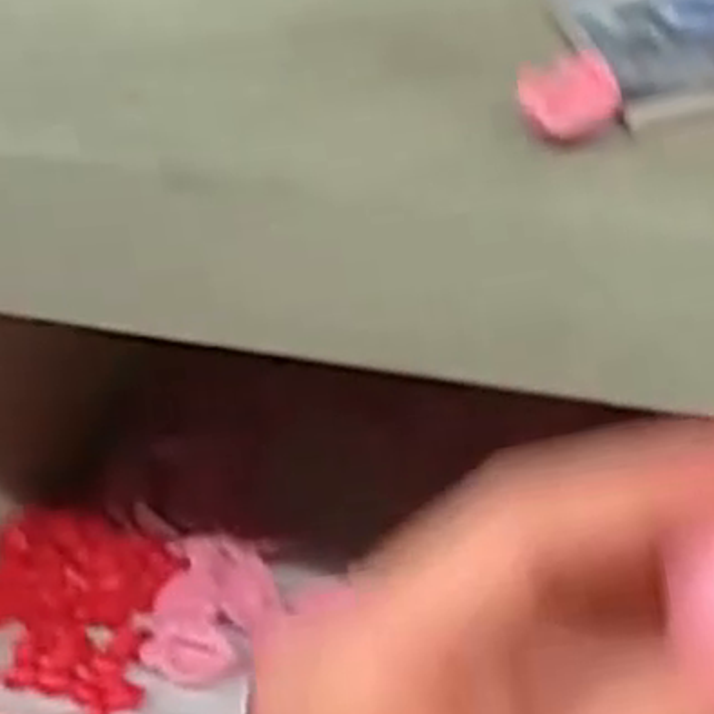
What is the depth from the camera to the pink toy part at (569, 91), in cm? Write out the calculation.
Edge pixels: (522, 115), (617, 81)
Actual size parallel to the image plane ~ 2.9 cm
Apparent size = sqrt((617 - 522)**2 + (115 - 81)**2) = 101 px
Focal length ~ 1300 px
Distance = focal length * actual size / apparent size = 1300 * 2.9 / 101 = 37.3 cm
